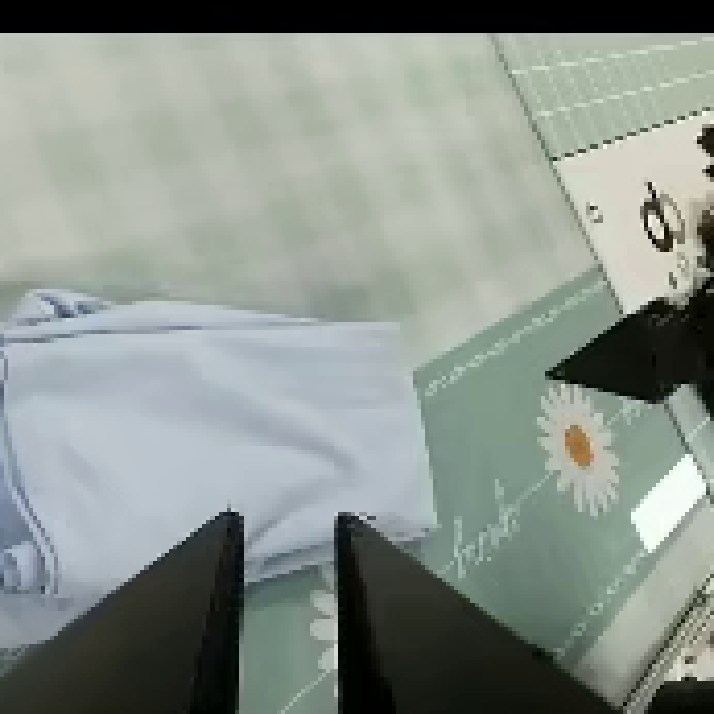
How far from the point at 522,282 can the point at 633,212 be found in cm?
26.4

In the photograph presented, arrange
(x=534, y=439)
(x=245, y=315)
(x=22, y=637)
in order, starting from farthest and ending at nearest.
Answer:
(x=534, y=439) → (x=245, y=315) → (x=22, y=637)

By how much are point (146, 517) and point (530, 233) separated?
1.676ft

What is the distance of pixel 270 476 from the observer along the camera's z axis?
0.61m

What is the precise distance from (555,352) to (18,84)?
0.51 metres

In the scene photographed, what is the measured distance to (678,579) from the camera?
2.969 feet

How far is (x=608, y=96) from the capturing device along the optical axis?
44.46 inches

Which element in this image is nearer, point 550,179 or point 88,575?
point 88,575

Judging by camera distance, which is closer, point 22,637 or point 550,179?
point 22,637

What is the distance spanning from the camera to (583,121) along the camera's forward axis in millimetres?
1068

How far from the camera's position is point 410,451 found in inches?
26.95

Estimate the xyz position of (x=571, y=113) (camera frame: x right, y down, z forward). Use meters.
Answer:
(0.222, -0.253, 1.054)

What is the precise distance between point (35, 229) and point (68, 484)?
146 millimetres

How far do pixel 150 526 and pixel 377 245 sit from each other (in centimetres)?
31.1

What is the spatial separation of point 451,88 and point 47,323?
1.654ft

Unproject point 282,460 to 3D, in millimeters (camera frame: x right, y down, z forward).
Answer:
(-47, 65, 619)

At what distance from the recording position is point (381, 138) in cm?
80.4

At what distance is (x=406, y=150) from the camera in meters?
0.82

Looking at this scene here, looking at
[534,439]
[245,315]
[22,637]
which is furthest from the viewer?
[534,439]

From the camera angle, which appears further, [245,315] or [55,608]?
[245,315]

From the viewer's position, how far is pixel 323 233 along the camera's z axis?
0.72 m

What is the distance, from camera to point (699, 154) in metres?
1.25

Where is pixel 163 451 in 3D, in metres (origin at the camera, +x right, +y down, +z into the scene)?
(-0.110, 0.054, 0.558)
